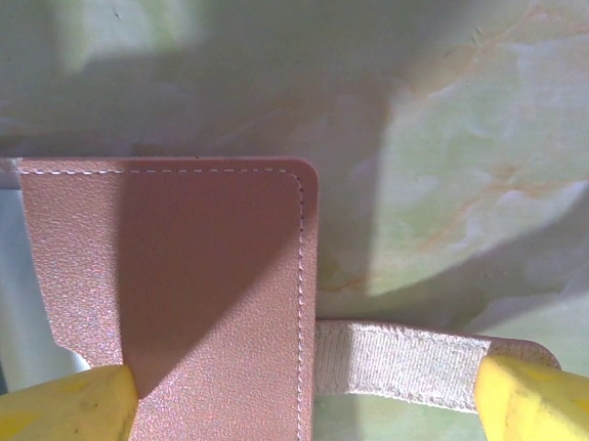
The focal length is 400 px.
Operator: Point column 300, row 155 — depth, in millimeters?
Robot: approx. 87 mm
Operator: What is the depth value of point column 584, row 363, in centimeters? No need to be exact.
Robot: approx. 11 cm
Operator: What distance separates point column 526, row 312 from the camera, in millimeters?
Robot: approx. 103 mm
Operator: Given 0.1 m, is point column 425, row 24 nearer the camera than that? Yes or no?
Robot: yes
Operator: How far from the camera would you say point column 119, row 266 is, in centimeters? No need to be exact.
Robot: approx. 8 cm
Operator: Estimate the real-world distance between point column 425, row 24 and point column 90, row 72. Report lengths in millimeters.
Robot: approx. 69 mm
